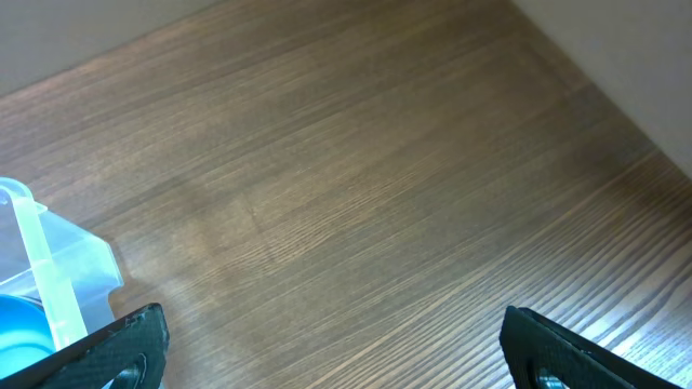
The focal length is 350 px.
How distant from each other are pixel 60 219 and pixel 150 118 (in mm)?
180

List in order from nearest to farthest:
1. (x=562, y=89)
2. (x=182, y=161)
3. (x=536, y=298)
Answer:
(x=536, y=298)
(x=182, y=161)
(x=562, y=89)

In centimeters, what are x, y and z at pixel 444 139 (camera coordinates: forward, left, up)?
(44.3, -12.9, 6.7)

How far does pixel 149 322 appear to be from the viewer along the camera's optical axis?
0.085 m

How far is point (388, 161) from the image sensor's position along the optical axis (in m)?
0.432

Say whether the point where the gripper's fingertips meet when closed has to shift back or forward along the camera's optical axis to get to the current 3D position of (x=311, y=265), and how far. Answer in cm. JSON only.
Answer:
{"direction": "forward", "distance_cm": 29.4}

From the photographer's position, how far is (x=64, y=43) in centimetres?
44.1

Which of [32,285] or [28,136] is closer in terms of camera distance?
[32,285]

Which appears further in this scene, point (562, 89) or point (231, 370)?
point (562, 89)

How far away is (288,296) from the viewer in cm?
37.7

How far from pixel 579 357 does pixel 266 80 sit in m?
0.465

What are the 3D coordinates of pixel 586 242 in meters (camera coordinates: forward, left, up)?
(0.402, -0.282, -0.057)

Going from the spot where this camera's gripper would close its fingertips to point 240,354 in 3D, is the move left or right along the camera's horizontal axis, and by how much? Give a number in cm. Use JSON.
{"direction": "left", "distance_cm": 10.5}

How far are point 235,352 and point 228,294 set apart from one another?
0.195ft

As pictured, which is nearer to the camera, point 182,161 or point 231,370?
point 231,370

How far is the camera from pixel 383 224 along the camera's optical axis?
40.6 cm

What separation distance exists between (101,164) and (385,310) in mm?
380

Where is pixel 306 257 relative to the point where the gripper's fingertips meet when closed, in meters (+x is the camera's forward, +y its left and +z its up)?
(0.297, 0.040, -0.037)

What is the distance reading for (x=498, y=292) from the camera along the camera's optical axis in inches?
15.05

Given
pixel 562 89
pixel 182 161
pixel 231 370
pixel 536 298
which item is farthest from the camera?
pixel 562 89

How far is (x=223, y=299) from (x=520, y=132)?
412mm

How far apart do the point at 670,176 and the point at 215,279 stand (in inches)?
22.05

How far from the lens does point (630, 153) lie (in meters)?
0.441

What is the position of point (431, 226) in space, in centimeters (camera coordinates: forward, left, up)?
(40.6, -10.3, -3.8)

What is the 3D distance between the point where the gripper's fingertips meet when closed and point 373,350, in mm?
297

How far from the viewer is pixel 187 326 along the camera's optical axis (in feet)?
1.199

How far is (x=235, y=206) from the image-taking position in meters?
0.410
